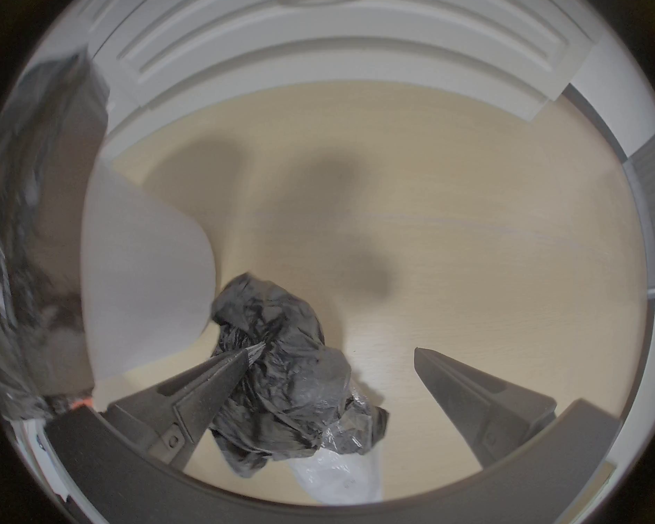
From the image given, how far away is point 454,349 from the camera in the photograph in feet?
0.475

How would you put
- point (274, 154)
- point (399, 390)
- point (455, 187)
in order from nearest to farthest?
1. point (399, 390)
2. point (455, 187)
3. point (274, 154)

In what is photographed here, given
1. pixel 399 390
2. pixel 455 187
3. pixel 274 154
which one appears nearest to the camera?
pixel 399 390

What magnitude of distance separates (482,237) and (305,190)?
0.662 ft

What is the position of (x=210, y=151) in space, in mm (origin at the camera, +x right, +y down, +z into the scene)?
(-176, -167, 216)

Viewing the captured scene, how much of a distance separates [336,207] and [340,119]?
133mm

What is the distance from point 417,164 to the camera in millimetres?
178

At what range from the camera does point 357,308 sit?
0.527ft

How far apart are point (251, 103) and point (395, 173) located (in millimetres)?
264

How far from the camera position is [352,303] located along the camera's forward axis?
16.2 centimetres

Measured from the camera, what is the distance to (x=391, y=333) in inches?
6.07

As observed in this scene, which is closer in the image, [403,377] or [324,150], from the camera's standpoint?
[403,377]

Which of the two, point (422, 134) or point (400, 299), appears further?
point (422, 134)

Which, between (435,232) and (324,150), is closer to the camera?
(435,232)

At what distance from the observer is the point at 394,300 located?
0.159 m

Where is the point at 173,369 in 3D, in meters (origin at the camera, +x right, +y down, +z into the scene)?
(-0.204, 0.141, 0.169)

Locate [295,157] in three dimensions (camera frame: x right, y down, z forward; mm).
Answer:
(-37, -124, 195)

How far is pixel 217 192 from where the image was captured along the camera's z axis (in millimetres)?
200

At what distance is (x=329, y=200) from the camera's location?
0.181 m

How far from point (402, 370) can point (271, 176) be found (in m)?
0.248

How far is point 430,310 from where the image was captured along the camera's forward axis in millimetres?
154

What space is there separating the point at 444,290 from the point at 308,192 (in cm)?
17.0

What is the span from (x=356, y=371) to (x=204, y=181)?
0.966ft
